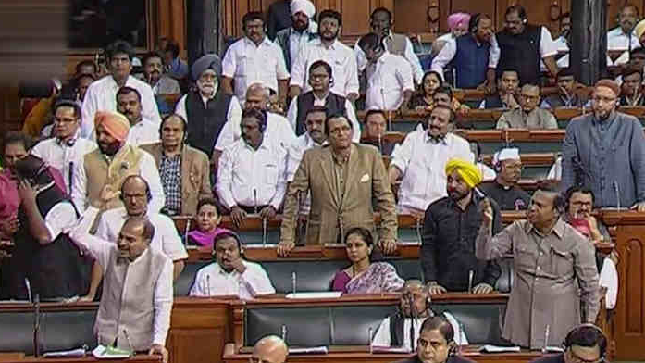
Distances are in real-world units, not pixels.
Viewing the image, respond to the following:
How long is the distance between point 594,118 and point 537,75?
4.25 m

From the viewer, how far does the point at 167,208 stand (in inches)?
344

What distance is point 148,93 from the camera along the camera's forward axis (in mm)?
9680

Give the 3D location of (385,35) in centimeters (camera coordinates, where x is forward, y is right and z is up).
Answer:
(1245, 55, 128)

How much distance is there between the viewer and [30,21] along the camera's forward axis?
3.71 metres

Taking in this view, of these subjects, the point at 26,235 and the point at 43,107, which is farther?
the point at 43,107

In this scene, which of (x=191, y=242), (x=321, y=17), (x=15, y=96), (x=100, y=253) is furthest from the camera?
(x=15, y=96)

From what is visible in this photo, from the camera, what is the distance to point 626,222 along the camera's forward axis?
332 inches

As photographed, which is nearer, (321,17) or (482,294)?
(482,294)

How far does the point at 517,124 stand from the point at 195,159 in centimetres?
349

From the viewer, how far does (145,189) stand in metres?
6.85

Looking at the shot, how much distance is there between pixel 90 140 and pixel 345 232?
1.75 meters

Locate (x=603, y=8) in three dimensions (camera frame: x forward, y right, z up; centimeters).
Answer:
(1285, 254, 156)

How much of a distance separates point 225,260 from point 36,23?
3970 mm

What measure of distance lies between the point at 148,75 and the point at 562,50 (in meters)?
4.77

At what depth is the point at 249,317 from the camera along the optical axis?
7217 mm

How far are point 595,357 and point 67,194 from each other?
3.17 meters

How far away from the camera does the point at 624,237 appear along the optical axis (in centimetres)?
847

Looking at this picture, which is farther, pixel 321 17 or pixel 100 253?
pixel 321 17

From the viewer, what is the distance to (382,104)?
11622 millimetres

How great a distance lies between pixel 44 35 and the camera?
394 centimetres

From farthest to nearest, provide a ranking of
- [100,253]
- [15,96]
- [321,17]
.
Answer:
[15,96] → [321,17] → [100,253]

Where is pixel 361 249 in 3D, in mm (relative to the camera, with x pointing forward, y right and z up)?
(7789, 213, -373)
